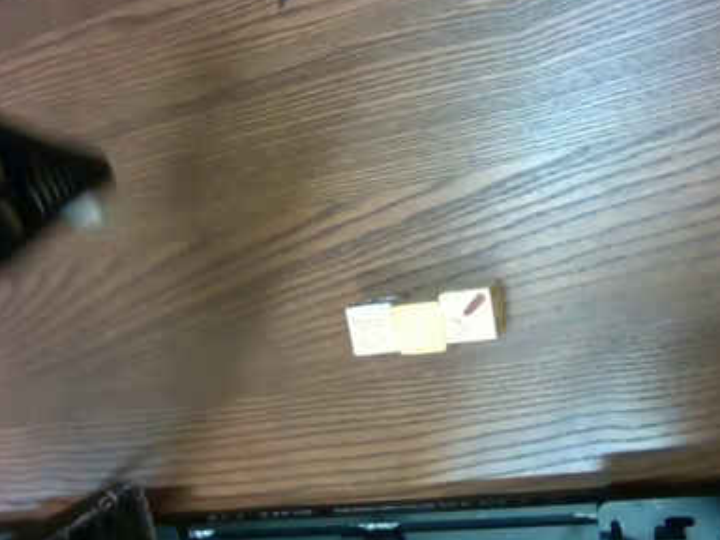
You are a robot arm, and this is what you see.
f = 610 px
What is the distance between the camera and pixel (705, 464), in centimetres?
The estimated depth of pixel (705, 464) from the camera is 32.7 centimetres.
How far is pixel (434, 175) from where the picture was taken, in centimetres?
In camera coordinates, pixel (434, 175) has a depth of 37.2 centimetres.
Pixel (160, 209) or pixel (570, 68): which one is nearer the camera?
Out of pixel (160, 209) and pixel (570, 68), closest to the camera is pixel (570, 68).
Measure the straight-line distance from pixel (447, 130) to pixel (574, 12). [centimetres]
The actual distance between pixel (447, 130) and pixel (574, 12) is close to 9.6 centimetres.
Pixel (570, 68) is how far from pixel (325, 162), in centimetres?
The actual distance between pixel (325, 162) and pixel (570, 68) is close to 16.1 centimetres.
